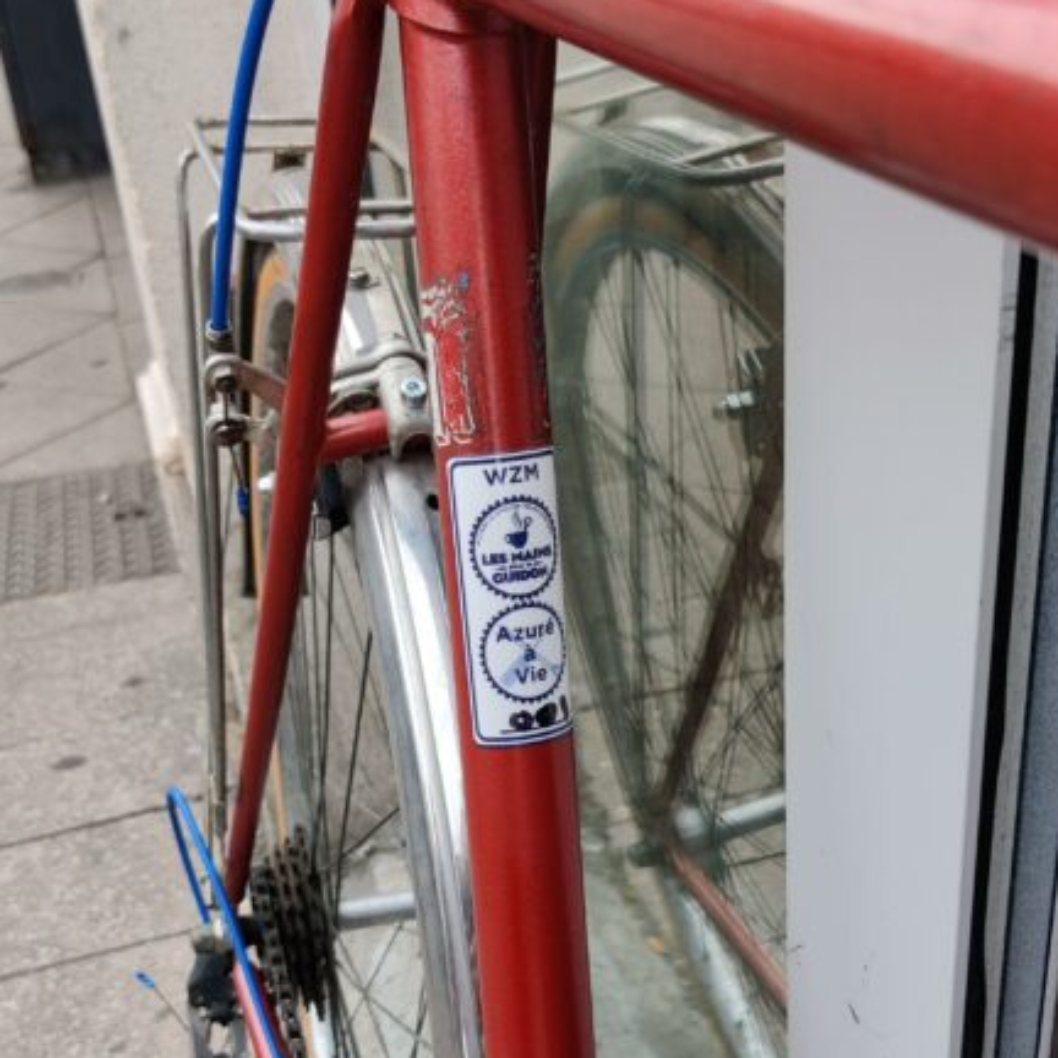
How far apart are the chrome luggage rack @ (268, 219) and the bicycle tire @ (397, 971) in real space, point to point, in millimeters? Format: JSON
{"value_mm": 397}
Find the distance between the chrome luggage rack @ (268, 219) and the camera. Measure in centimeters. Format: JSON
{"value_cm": 118}
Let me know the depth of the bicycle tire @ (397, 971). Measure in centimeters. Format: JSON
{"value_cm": 135}
